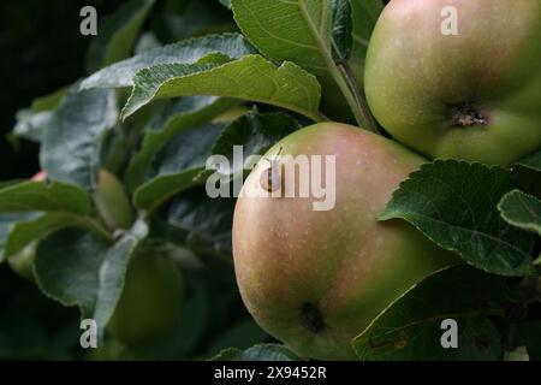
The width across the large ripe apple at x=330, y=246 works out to 7.3cm.
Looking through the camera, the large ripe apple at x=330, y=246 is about 47.6cm away.
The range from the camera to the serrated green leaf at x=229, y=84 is 49.8cm.
